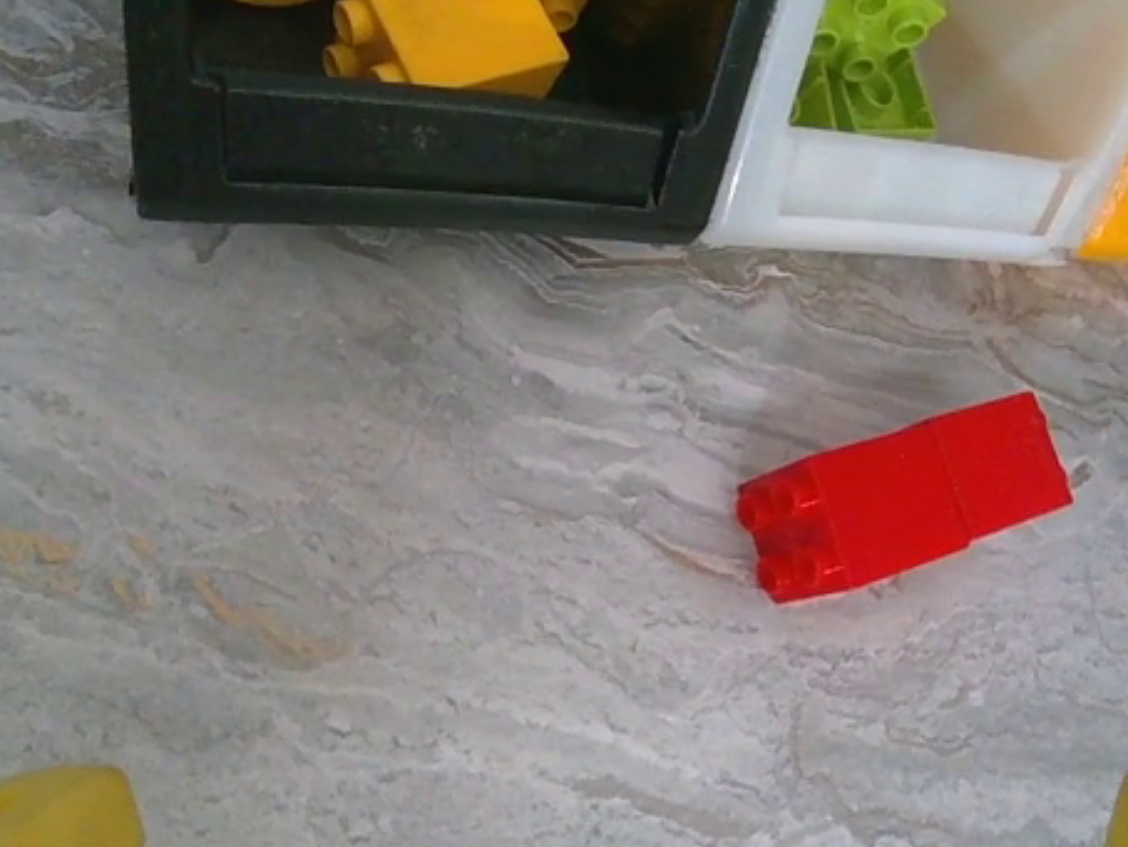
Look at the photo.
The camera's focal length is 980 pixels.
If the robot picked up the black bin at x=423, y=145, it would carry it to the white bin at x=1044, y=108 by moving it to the right in the frame.
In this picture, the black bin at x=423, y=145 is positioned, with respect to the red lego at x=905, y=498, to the left.
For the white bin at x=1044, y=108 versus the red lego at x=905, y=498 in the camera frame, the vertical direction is up.
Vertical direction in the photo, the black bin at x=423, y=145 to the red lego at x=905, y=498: down.
